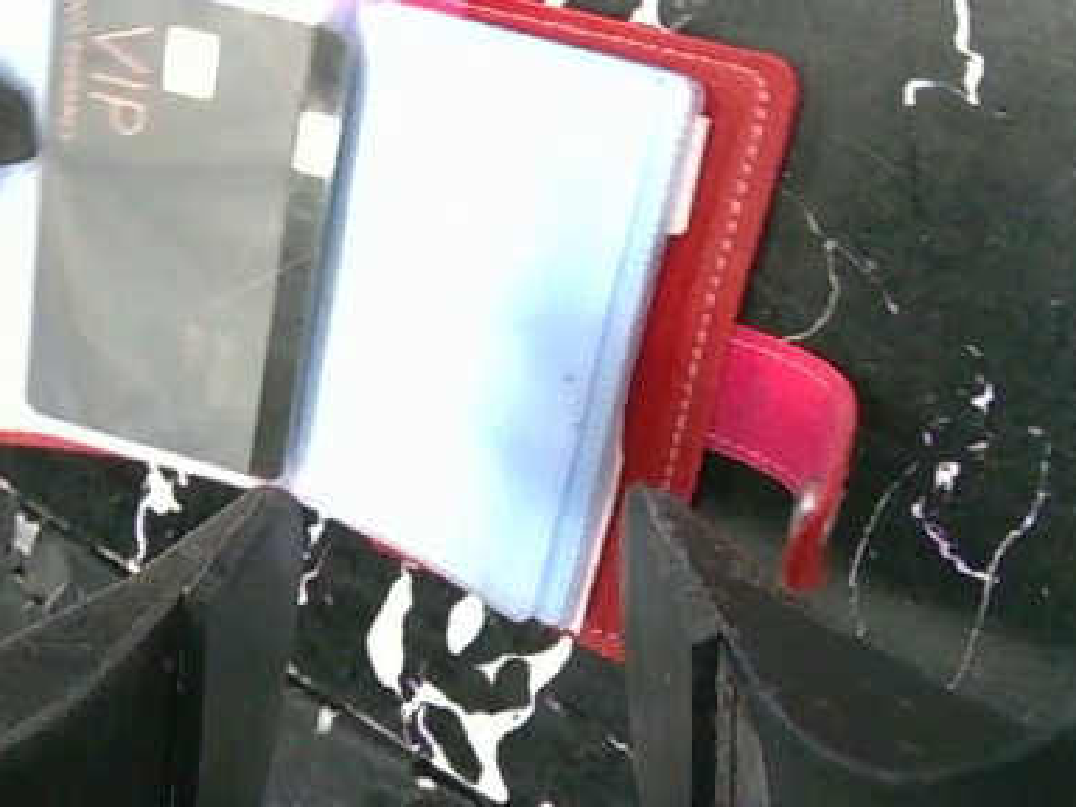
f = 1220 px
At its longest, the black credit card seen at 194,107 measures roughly 0.082 m.
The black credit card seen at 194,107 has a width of 0.053 m.
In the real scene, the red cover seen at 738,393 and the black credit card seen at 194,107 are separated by 0.104 m, point to point.
